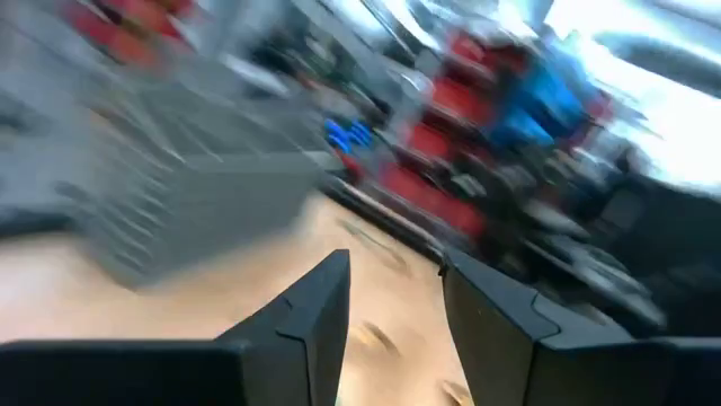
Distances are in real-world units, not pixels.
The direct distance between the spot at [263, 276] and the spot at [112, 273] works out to 15.3 centimetres.
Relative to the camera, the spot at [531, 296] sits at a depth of 7.4 centimetres.
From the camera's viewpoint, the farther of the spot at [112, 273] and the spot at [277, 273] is the spot at [277, 273].
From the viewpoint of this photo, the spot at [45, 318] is 26.3 centimetres away.
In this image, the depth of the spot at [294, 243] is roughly 54.8 centimetres.
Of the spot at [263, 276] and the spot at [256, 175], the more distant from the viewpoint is the spot at [263, 276].
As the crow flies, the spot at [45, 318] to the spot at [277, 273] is 22.7 centimetres.
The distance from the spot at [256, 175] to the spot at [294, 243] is 19.9 centimetres.
